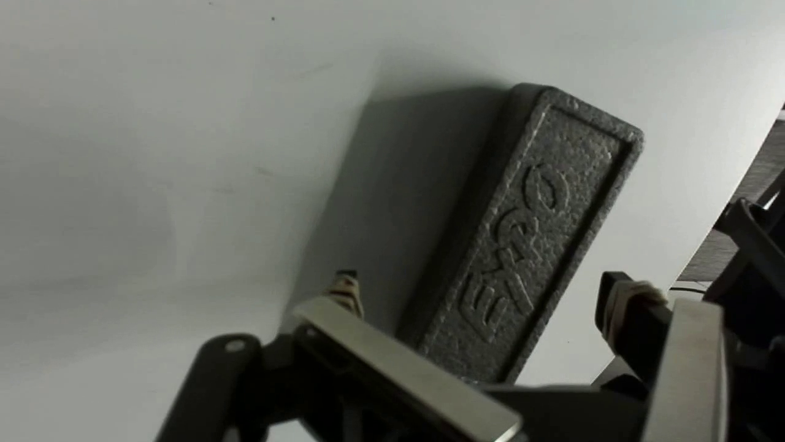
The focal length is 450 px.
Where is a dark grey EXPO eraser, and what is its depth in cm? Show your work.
Position in the image: (527, 245)
Endpoints: (454, 206), (578, 267)
Size in pixels = sqrt((578 - 454)**2 + (267 - 206)**2) = 138 px
True size ~ 5.5 cm
Distance = focal length * true size / size in pixels = 450 * 5.5 / 138 = 17.9 cm
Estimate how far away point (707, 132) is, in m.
0.20
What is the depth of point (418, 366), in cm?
9.1
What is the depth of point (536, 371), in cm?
23.3
